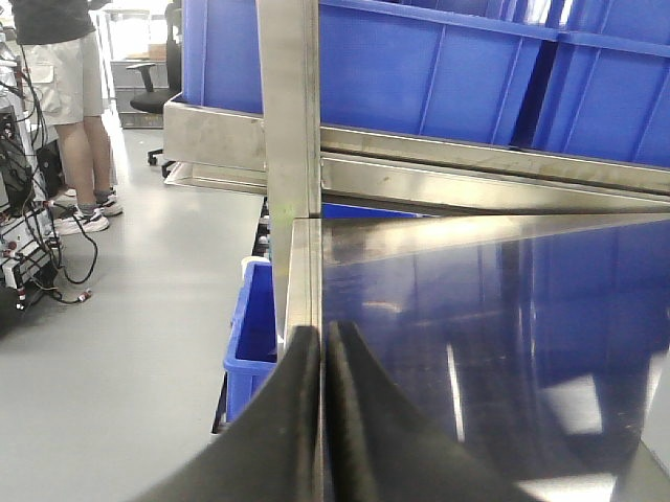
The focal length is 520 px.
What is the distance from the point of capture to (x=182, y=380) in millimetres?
1618

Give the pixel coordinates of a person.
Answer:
(63, 73)

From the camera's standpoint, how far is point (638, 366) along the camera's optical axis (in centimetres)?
37.2

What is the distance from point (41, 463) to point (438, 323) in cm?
126.9

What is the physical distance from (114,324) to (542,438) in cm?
182.1

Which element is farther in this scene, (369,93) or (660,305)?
(369,93)

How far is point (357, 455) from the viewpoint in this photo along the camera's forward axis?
0.070 m

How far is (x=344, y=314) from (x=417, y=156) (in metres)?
0.306

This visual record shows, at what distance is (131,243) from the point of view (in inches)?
96.86

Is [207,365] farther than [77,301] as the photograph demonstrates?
No

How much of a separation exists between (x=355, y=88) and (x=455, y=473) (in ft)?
2.149

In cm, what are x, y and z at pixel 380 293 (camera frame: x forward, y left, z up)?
(47.0, -5.2, -6.0)

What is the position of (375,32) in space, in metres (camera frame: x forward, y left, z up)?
(0.653, -0.066, 0.246)

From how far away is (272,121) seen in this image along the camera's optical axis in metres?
0.589

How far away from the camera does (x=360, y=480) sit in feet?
0.212

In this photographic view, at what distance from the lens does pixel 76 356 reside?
173.2 centimetres

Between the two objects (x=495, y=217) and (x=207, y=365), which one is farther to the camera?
(x=207, y=365)

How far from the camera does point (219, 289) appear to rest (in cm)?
210.2

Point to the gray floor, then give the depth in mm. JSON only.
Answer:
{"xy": [157, 293], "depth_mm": 2071}
